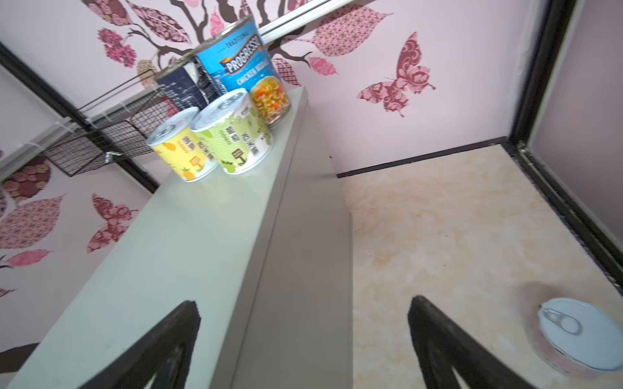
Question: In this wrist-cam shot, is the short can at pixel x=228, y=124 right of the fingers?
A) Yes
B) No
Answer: B

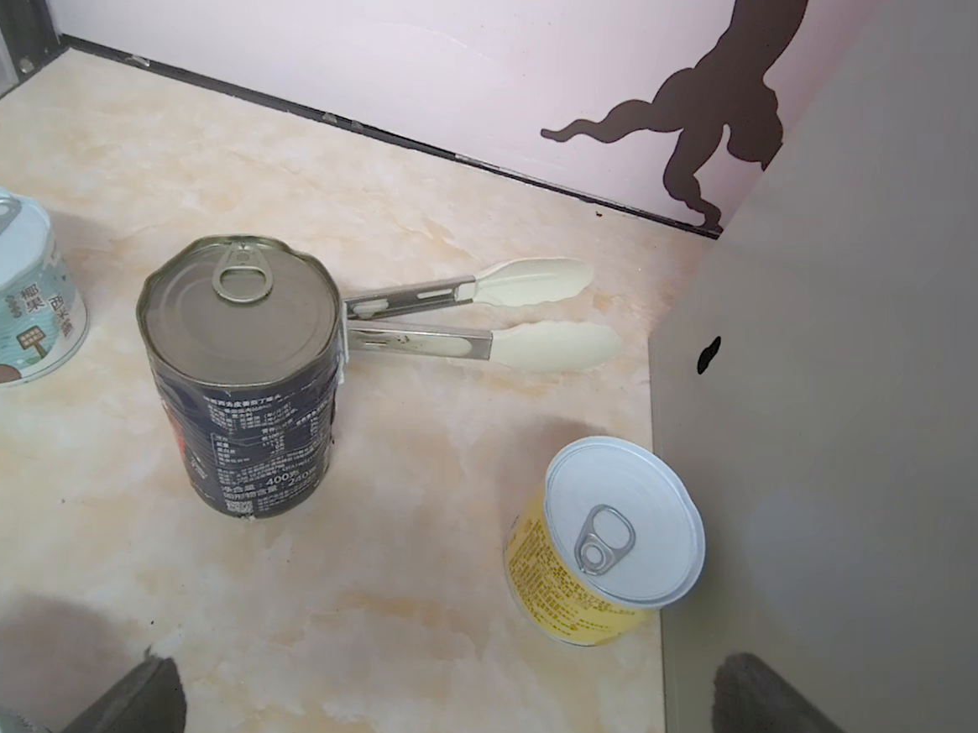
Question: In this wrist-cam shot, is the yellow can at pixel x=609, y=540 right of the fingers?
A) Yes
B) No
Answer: A

